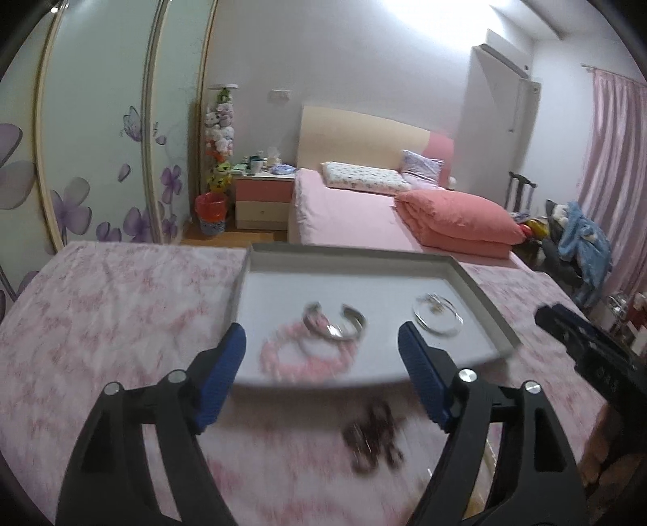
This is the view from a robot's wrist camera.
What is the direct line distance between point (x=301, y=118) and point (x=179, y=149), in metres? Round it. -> Around 1.0 meters.
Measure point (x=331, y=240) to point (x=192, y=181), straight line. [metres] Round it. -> Around 1.5 meters.
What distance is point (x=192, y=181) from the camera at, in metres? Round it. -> Around 1.8 meters.
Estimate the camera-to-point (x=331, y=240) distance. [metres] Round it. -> Around 1.1 meters.
